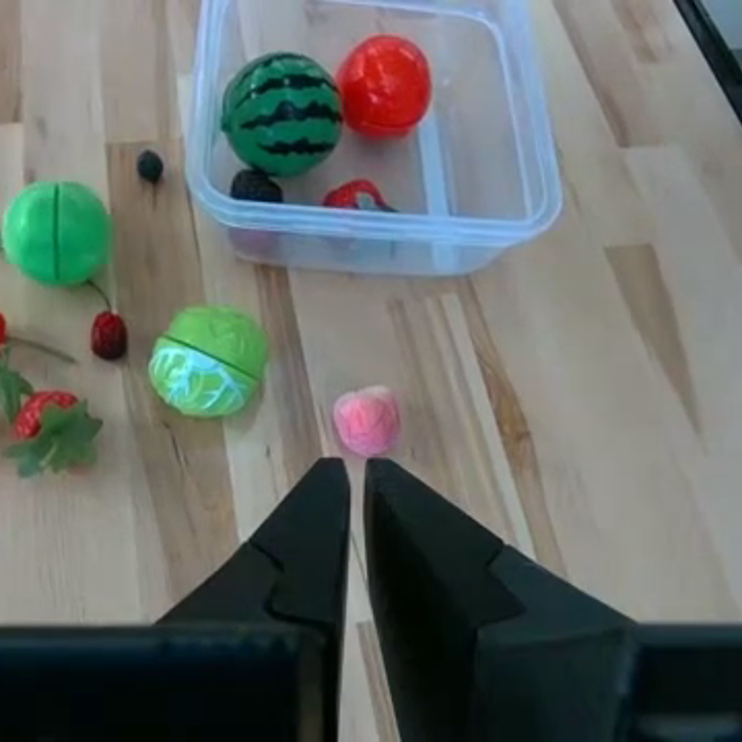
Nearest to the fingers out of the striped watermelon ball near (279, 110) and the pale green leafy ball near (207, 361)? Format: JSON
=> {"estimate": "pale green leafy ball"}
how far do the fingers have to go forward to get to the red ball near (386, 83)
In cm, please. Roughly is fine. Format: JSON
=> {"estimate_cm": 28}
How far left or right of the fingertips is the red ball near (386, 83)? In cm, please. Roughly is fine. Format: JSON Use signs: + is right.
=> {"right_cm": 3}
